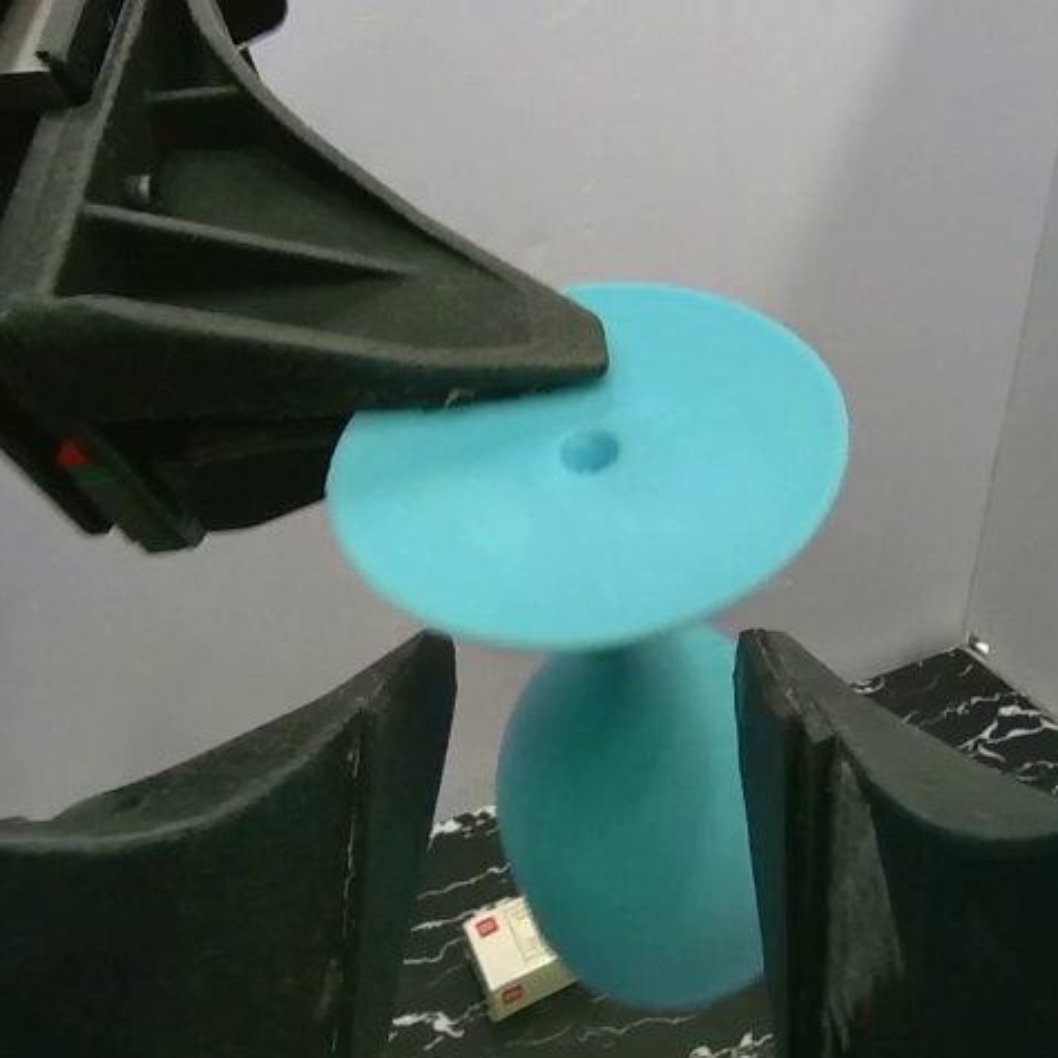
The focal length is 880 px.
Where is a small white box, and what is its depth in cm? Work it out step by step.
Location: (518, 969)
Opposite edges: (487, 908), (534, 1002)
Apparent size = sqrt((534 - 487)^2 + (1002 - 908)^2) = 105 px
True size: about 6.4 cm
Depth = focal length * true size / apparent size = 880 * 6.4 / 105 = 53.6 cm
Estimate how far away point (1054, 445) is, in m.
0.742
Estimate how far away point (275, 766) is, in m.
0.083
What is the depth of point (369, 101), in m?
0.474
